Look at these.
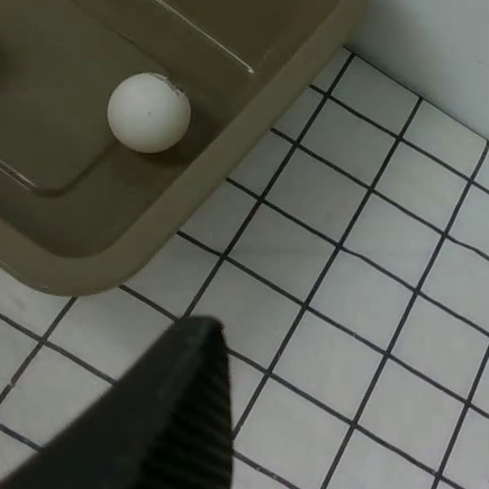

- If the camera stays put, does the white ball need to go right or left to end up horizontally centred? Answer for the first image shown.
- right
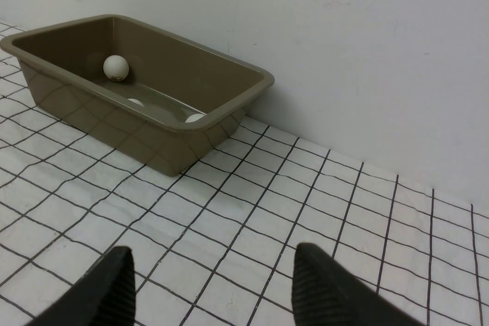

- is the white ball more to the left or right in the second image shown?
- left
